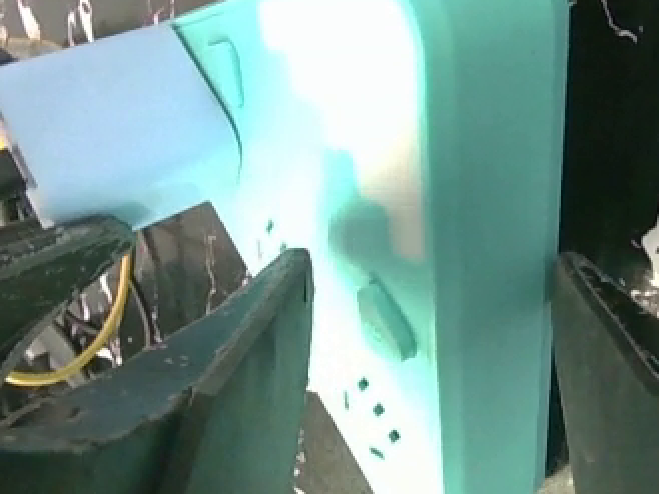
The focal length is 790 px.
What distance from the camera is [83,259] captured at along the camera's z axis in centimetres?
16.7

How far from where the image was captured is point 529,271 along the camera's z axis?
0.137 m

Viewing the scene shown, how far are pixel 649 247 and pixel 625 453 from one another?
0.238 ft

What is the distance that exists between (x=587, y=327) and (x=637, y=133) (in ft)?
0.167

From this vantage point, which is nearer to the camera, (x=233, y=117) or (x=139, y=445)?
(x=139, y=445)

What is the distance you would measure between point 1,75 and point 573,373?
0.135 meters

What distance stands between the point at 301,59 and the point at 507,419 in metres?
0.080

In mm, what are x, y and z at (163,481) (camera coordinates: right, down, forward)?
(-14, 20, 73)

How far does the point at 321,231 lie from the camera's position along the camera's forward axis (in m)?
0.159

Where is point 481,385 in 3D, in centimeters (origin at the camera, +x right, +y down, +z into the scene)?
(2.8, 2.5, 14.6)

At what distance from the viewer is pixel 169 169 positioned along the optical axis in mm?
174

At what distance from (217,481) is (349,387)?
9.1 centimetres

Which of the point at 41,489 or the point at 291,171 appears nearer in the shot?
the point at 41,489

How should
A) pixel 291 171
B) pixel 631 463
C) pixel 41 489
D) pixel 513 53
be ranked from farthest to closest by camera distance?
pixel 291 171 > pixel 513 53 > pixel 631 463 > pixel 41 489

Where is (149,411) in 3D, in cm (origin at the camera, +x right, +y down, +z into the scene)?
(-1.7, 1.5, 8.0)

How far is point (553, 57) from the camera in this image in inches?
4.60

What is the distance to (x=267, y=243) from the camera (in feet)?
0.618

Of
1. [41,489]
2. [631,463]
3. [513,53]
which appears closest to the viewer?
[41,489]

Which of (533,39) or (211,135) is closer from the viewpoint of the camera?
(533,39)

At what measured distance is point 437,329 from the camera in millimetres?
135

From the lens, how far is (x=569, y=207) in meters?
0.158

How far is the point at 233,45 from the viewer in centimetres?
16.4

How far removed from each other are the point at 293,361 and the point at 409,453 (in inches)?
1.90
